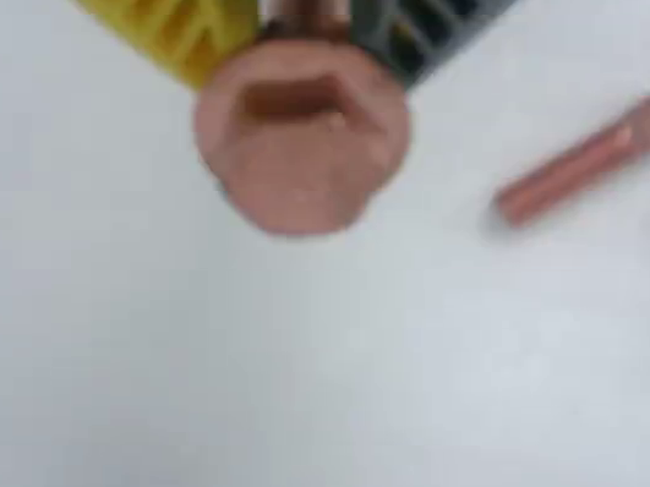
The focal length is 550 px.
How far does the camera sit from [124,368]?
24.8 cm

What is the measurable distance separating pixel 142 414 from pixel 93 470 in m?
0.03

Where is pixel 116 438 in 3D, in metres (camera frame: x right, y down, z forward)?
(-0.090, 0.085, 0.243)

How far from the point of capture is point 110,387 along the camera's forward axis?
246mm

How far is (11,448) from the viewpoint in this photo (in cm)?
24.0

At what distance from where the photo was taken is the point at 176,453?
24.3 centimetres

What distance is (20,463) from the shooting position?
23.9 cm

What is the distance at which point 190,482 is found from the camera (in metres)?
0.24

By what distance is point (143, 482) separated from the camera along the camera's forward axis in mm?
241

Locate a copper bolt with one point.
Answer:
(302, 138)

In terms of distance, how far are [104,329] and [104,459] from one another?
2.17 inches

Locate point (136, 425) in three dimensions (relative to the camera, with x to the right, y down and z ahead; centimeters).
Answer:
(-8.2, 7.9, 24.4)

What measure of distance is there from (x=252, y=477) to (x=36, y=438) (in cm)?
9.5

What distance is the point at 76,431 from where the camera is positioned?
243 millimetres
